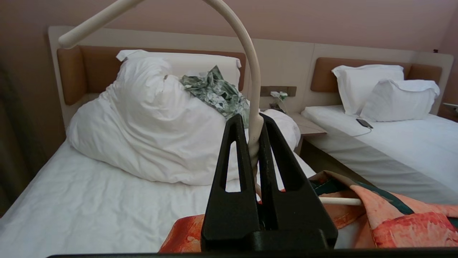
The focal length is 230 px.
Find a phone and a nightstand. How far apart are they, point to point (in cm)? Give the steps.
Phone: pixel (363, 123), depth ≈ 172.4 cm
Nightstand: pixel (310, 130), depth ≈ 176.7 cm
Offset across the image ≈ 38.3 cm
Depth offset = 176.7 − 172.4 = 4.3 cm
Total distance = √(offset across the image² + depth offset²) = √(38.3² + 4.3²) = 38.5 cm
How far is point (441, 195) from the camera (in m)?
1.115
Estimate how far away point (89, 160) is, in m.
1.006
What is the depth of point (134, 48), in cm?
150.1
